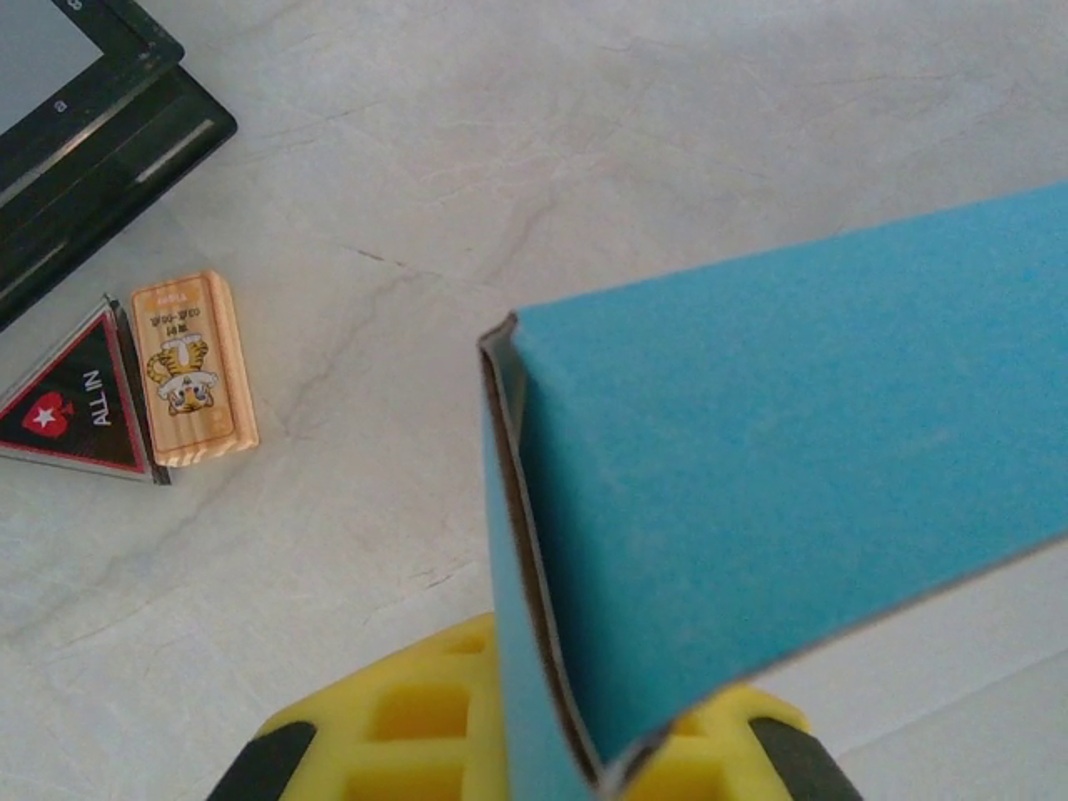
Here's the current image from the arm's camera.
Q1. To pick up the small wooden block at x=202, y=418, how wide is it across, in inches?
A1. Around 1.2 inches.

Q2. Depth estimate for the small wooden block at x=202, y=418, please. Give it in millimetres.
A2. Around 208 millimetres.

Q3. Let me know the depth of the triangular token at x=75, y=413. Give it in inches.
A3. Around 8.5 inches.

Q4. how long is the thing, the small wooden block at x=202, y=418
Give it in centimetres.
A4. Around 6.0 centimetres.

